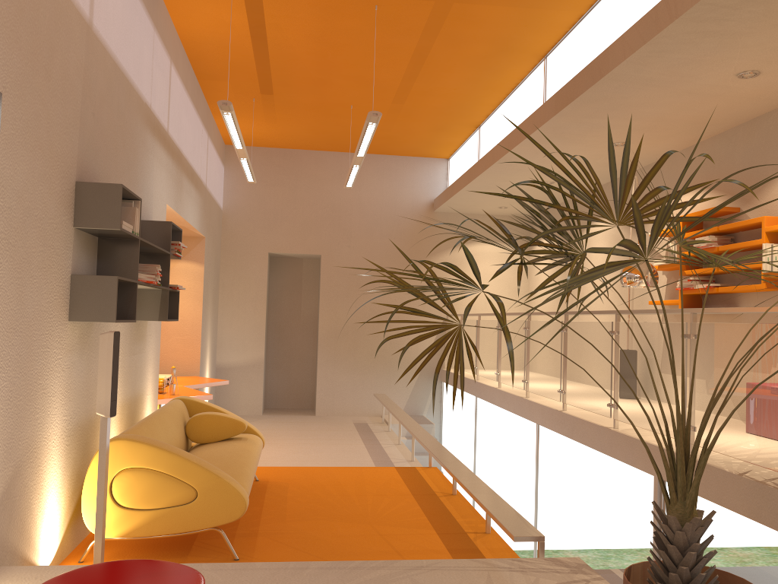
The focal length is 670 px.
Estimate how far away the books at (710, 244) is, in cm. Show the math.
Endpoints: (694, 246), (732, 243)
Physical size ≈ 34.7 cm
Apparent size = √((732 - 694)² + (246 - 243)²) = 38 px
Depth = focal length × physical size / apparent size = 670 × 34.7 / 38 = 611.8 cm
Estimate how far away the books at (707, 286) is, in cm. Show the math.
Endpoints: (693, 288), (721, 285)
Physical size ≈ 24.8 cm
Apparent size = √((721 - 693)² + (288 - 285)²) = 28 px
Depth = focal length × physical size / apparent size = 670 × 24.8 / 28 = 593.4 cm
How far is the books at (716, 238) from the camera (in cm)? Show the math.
Endpoints: (696, 238), (734, 239)
Physical size ≈ 34.4 cm
Apparent size = √((734 - 696)² + (239 - 238)²) = 38 px
Depth = focal length × physical size / apparent size = 670 × 34.4 / 38 = 606.5 cm
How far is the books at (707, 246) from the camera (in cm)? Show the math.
Endpoints: (695, 246), (718, 244)
Physical size ≈ 20.4 cm
Apparent size = √((718 - 695)² + (246 - 244)²) = 23 px
Depth = focal length × physical size / apparent size = 670 × 20.4 / 23 = 594.3 cm
